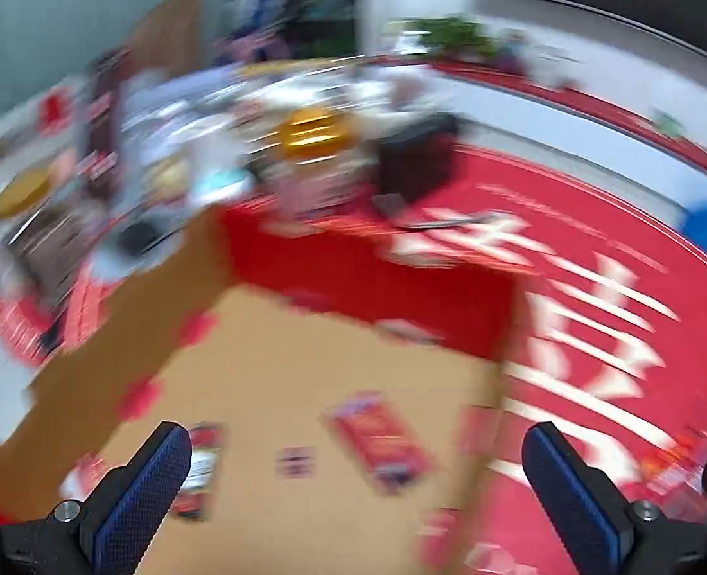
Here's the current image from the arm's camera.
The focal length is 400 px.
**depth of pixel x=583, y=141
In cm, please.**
Maybe 138.1 centimeters.

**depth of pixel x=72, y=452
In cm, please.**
Maybe 20.0 centimeters.

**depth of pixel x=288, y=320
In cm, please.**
Maybe 31.9 centimeters.

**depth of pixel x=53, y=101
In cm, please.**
Maybe 38.0 centimeters.

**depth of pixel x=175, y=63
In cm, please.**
Maybe 124.9 centimeters.

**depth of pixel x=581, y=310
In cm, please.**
Maybe 32.2 centimeters.

